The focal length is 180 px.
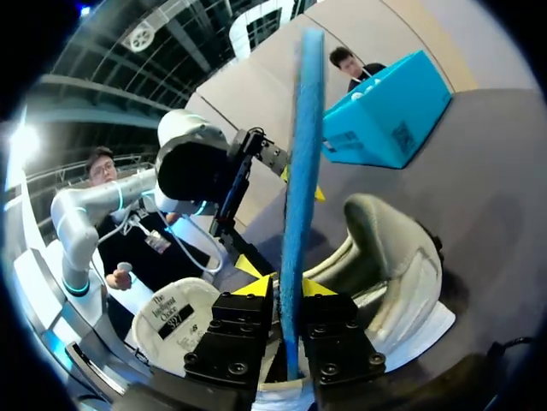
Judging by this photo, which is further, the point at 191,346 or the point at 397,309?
the point at 191,346

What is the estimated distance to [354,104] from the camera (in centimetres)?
23.0

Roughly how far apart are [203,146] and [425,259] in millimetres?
222

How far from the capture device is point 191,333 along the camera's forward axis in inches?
3.89

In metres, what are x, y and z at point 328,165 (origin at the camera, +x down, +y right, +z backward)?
(-0.151, 0.146, -0.585)

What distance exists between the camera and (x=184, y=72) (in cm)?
356.1

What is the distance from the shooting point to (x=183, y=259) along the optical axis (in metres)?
0.828

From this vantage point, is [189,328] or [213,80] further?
[213,80]

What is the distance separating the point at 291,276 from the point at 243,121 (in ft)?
5.338

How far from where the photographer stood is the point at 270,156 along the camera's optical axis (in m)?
0.211

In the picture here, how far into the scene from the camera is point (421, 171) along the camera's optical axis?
215mm

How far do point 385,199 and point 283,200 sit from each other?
487 mm

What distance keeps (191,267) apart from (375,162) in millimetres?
954

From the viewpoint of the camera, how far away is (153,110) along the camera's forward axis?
389.0 cm

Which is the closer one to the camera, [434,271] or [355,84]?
[434,271]

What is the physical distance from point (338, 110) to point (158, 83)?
19.156ft

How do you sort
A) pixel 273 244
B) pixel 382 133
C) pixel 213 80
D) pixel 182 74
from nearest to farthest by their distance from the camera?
pixel 382 133, pixel 273 244, pixel 213 80, pixel 182 74

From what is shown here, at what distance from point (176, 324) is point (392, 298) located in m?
0.141

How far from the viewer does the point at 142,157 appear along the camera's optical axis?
495.5 cm

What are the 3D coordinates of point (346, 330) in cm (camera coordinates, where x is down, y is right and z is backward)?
(5.1, 2.6, -6.1)

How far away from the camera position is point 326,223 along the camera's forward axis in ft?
1.129

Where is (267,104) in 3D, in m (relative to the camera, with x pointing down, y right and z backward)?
(-0.981, -0.169, -1.453)

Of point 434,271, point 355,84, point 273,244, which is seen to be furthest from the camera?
point 355,84
